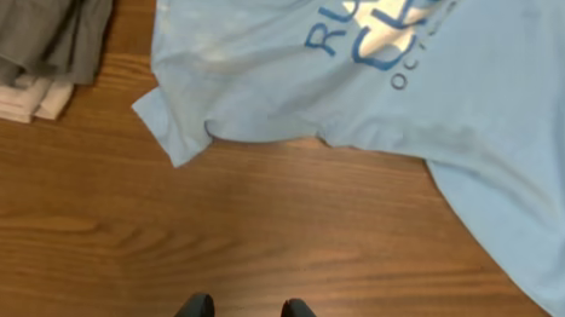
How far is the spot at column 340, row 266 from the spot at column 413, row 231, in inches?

2.9 inches

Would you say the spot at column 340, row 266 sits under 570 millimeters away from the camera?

yes

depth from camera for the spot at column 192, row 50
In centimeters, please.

35.8 centimeters

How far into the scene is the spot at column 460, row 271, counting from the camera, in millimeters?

369 millimeters

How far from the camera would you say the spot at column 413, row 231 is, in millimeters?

368 millimeters

